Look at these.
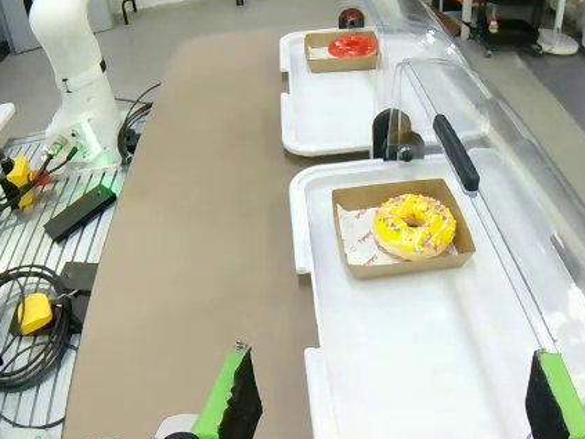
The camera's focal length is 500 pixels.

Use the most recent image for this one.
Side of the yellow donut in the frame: right.
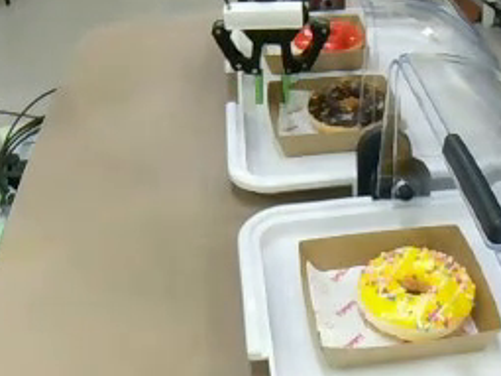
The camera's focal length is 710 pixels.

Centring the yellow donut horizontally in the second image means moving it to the left.
